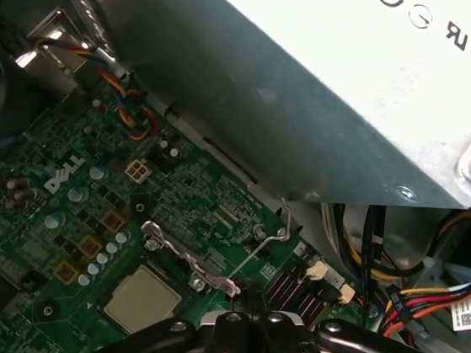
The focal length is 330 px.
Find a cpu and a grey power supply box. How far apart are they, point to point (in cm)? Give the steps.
Cpu: pixel (141, 298), depth ≈ 18.7 cm
Grey power supply box: pixel (313, 77), depth ≈ 6.9 cm
Difference across the image ≈ 11.7 cm
Depth difference = 18.7 − 6.9 = 11.8 cm
Straight-line distance = √(difference across the image² + depth difference²) = √(11.7² + 11.8²) = 16.6 cm
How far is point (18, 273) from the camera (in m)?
0.187
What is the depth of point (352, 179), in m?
0.099
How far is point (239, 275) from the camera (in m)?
0.201
